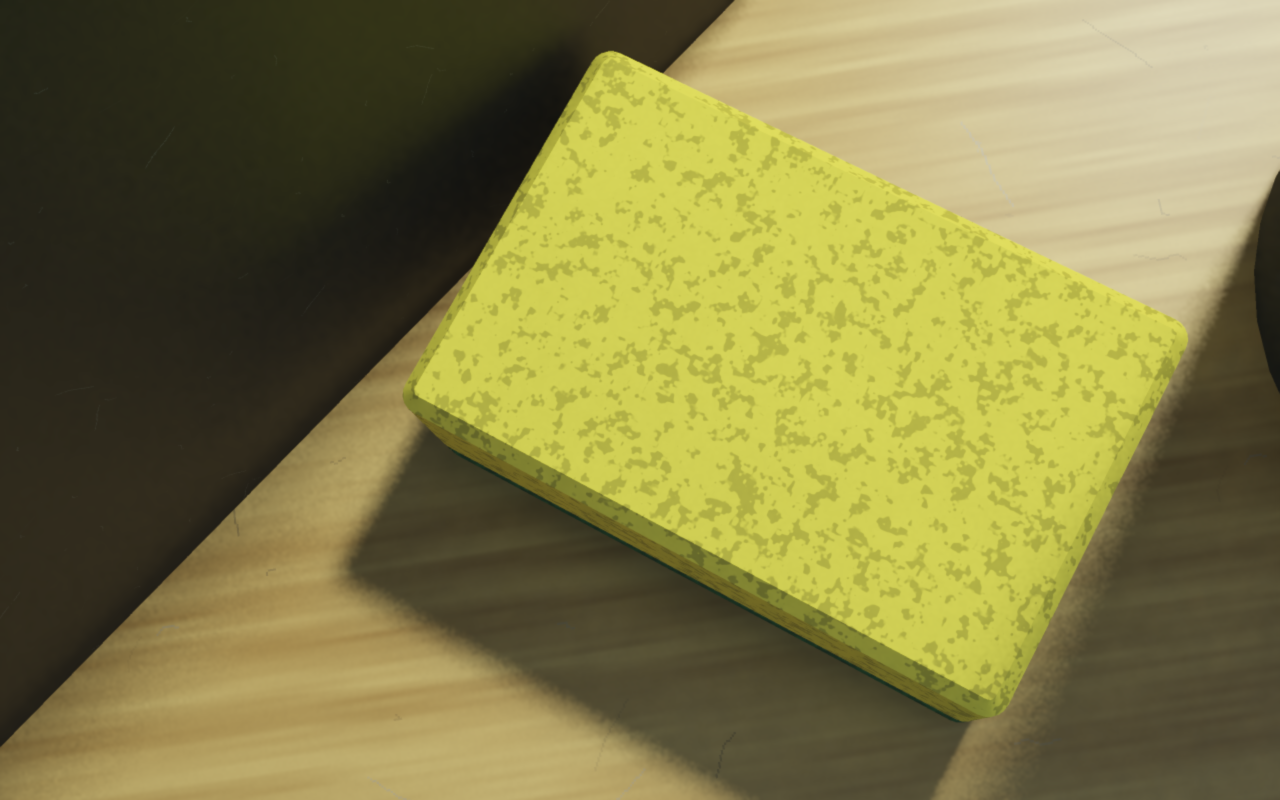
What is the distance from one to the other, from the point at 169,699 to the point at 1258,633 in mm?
159

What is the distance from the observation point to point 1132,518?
236mm

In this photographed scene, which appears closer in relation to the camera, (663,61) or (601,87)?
(601,87)

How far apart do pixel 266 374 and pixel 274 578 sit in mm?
39

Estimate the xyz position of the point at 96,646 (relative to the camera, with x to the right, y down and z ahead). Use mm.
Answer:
(-81, 37, 244)

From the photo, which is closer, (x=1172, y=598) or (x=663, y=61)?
(x=1172, y=598)

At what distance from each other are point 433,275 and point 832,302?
0.211 ft

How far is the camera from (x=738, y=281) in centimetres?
21.3

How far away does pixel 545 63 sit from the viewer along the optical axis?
220mm

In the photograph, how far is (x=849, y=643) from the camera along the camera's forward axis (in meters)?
0.204

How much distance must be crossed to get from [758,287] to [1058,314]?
0.127 ft

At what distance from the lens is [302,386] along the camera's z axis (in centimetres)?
23.4

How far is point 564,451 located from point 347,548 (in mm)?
51

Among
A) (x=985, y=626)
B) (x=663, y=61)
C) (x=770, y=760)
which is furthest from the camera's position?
(x=663, y=61)

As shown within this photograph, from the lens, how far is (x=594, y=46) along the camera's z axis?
228 millimetres

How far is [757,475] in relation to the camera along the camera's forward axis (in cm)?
20.7

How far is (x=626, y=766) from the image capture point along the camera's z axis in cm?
23.5

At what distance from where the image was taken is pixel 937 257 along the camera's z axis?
0.694ft

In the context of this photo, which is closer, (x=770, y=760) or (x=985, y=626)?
(x=985, y=626)

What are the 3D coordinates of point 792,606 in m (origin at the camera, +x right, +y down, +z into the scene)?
(0.019, 0.026, 0.204)

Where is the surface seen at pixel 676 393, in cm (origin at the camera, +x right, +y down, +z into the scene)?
(0.5, -0.1, 21.0)

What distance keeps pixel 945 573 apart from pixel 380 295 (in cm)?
8.9

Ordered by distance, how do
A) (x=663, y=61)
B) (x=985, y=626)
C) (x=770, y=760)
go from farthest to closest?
(x=663, y=61), (x=770, y=760), (x=985, y=626)
